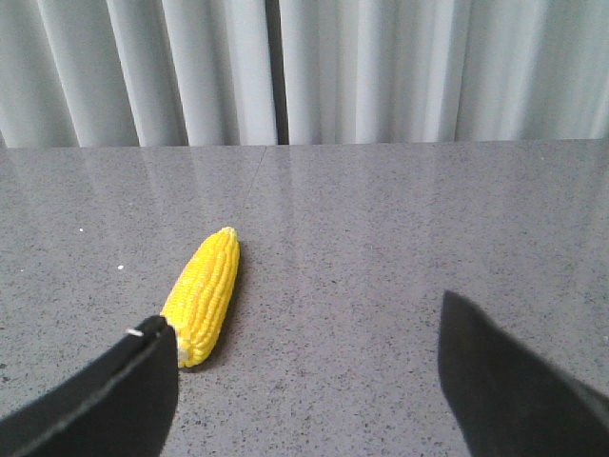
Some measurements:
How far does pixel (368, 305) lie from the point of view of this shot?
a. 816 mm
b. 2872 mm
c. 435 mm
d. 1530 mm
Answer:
c
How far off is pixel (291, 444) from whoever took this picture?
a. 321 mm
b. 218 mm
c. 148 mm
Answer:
a
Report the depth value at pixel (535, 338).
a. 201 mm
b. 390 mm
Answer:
b
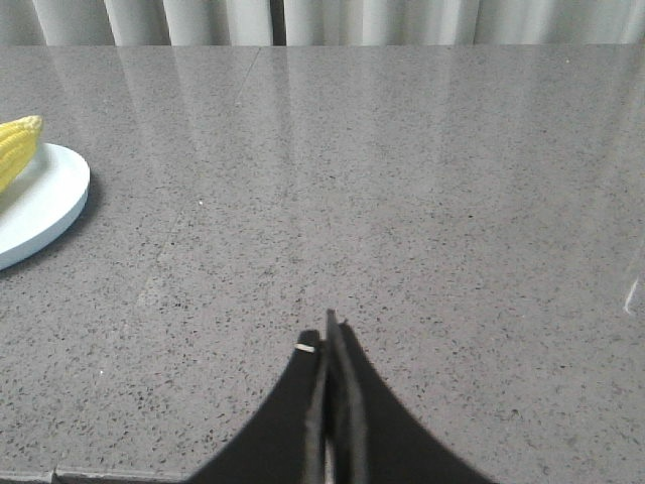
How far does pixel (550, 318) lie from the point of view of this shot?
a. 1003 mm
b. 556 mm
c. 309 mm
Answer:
c
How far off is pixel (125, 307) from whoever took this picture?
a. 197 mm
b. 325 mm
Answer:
b
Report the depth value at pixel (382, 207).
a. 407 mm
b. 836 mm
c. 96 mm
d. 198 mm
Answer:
a
